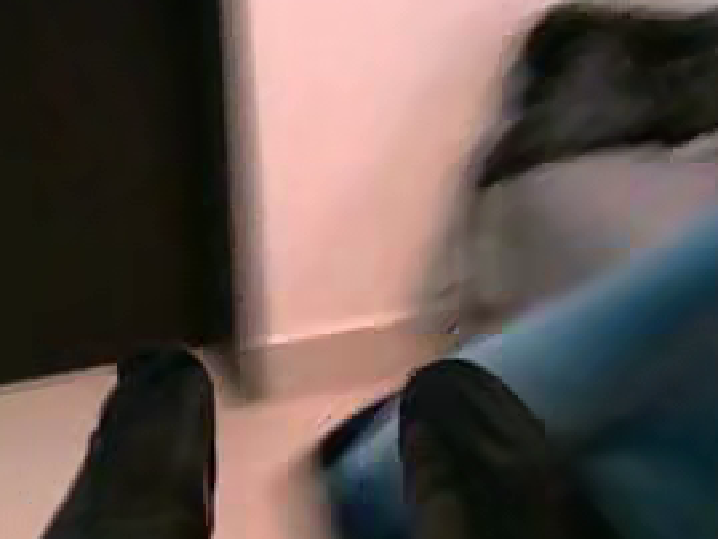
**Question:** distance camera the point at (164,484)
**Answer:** Approximately 7.6 centimetres.

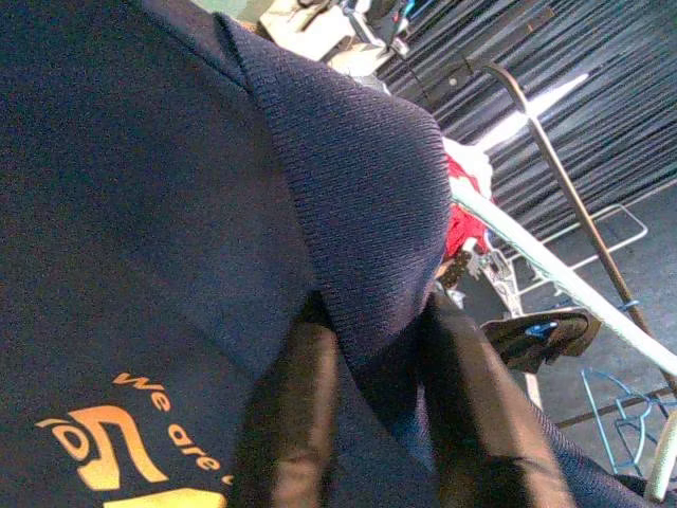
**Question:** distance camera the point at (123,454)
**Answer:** Approximately 19.0 centimetres.

